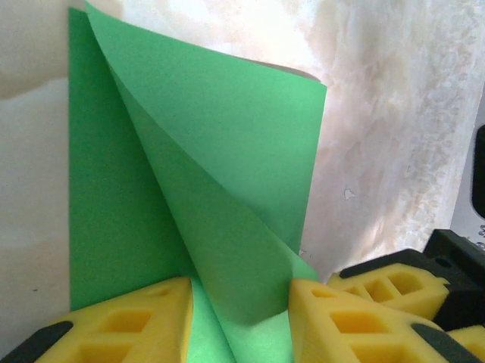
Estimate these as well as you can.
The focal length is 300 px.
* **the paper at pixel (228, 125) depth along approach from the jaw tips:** 0.022 m
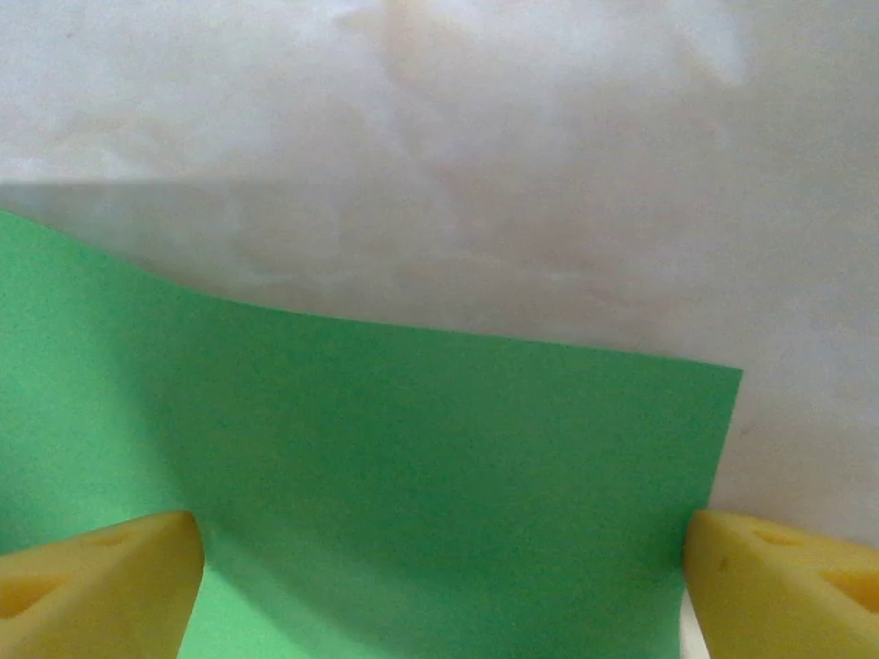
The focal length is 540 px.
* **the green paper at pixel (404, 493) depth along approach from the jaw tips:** 0.009 m
